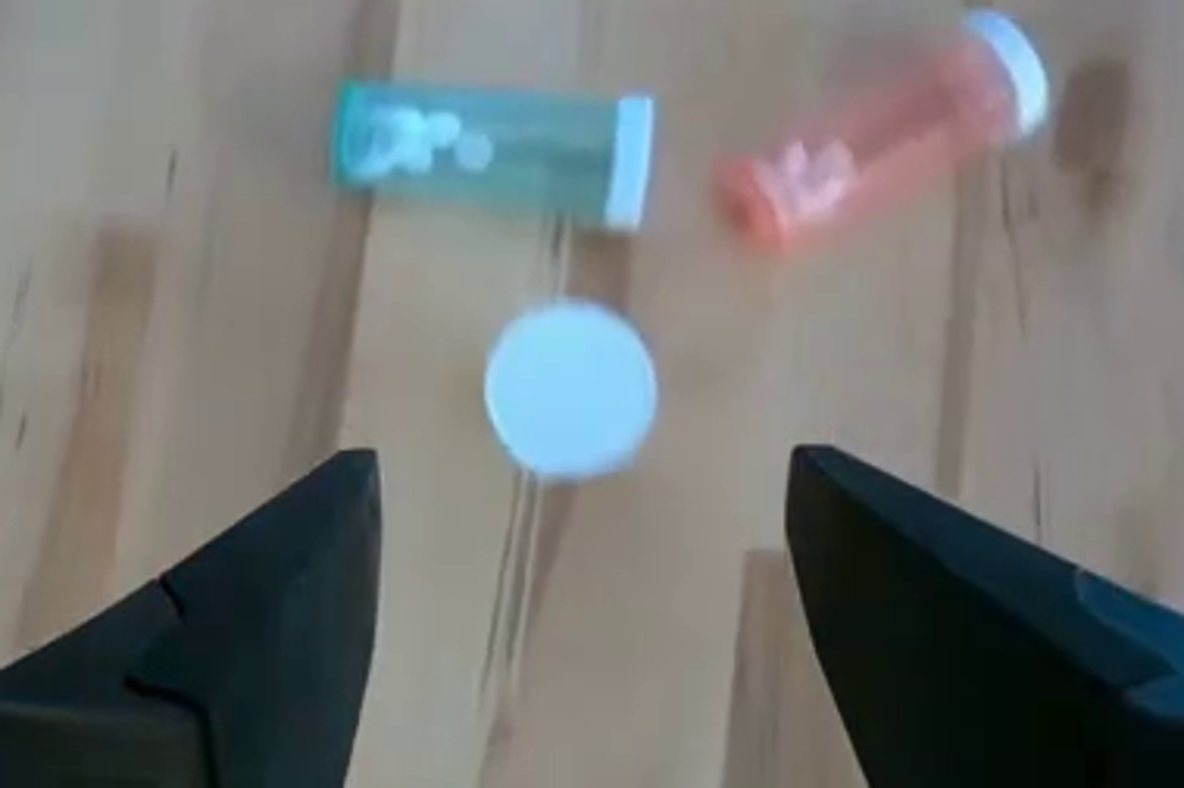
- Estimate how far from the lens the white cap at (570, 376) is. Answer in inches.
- 6.1 in
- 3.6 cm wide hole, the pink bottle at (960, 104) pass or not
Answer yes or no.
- Yes
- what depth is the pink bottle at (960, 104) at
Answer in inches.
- 8.5 in
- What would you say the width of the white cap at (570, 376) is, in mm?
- 26 mm
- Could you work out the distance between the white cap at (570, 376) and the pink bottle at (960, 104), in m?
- 0.119 m
